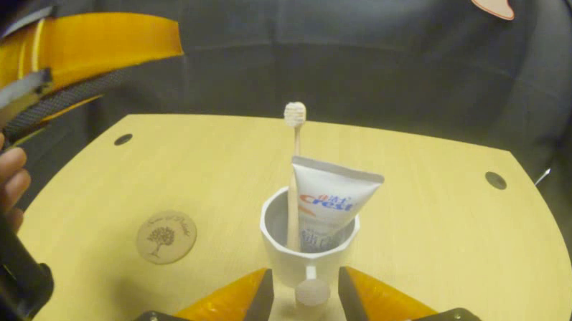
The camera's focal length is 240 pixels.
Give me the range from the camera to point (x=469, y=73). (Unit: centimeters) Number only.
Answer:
38.0
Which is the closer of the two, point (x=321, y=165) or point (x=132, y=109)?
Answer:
point (x=321, y=165)
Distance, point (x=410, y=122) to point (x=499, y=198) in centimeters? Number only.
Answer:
31.5
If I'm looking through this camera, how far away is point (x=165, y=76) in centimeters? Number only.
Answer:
63.5
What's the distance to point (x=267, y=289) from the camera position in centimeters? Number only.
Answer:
12.1
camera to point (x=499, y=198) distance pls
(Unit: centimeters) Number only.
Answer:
26.6
